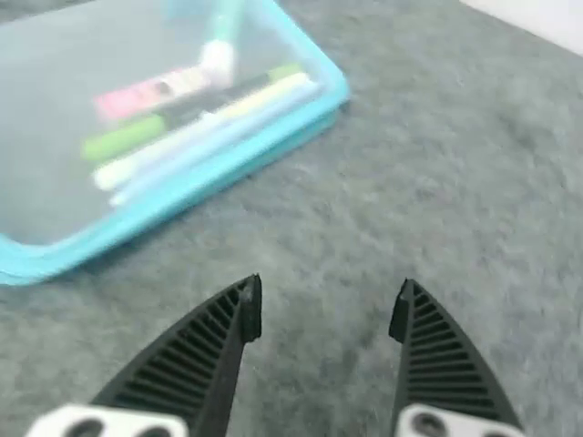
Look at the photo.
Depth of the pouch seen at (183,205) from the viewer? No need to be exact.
0.20 m
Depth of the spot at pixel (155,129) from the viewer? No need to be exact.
0.22 m
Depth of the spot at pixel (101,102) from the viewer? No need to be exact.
0.22 m
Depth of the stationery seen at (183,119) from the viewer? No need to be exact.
0.23 m
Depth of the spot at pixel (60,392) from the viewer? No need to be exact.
0.15 m
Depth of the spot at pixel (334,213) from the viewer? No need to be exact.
0.23 m
